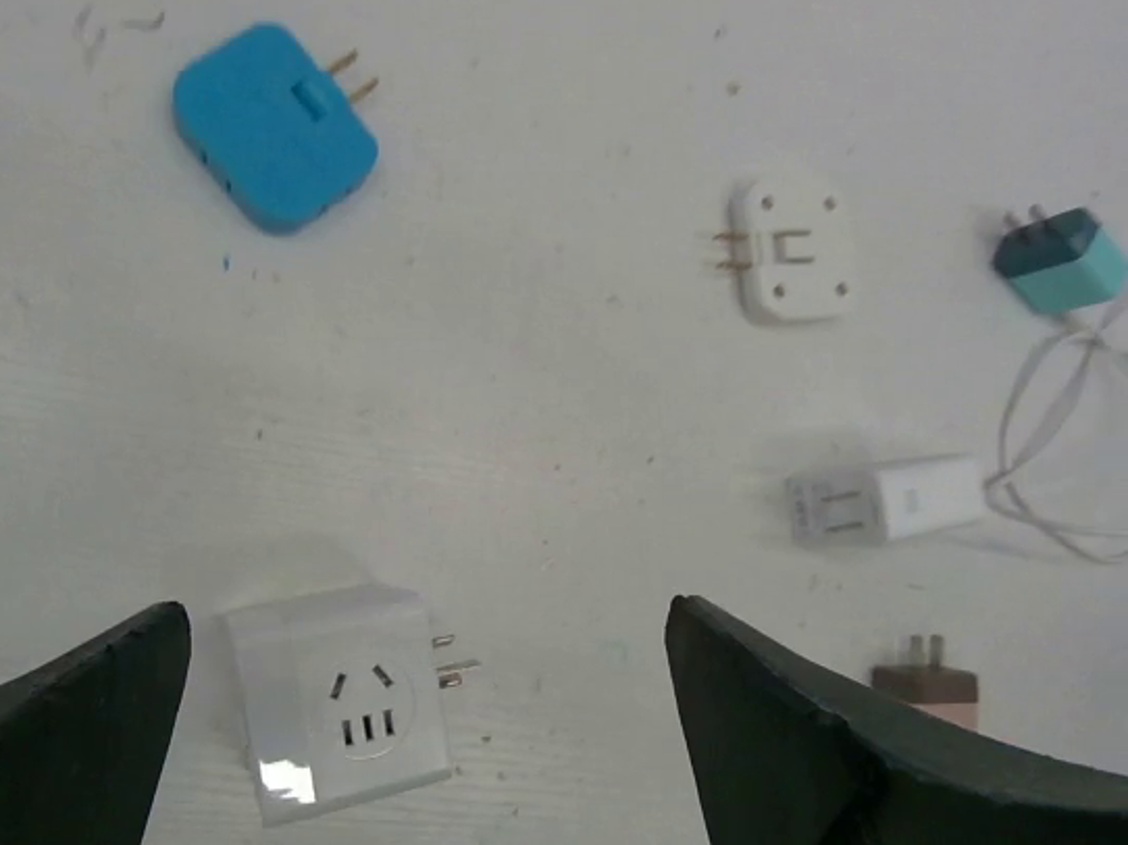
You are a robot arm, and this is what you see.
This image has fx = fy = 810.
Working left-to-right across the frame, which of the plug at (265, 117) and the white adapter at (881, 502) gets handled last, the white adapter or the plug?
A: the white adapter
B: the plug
A
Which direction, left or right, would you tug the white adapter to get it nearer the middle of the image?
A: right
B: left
B
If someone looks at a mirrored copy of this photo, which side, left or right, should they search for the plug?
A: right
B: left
A
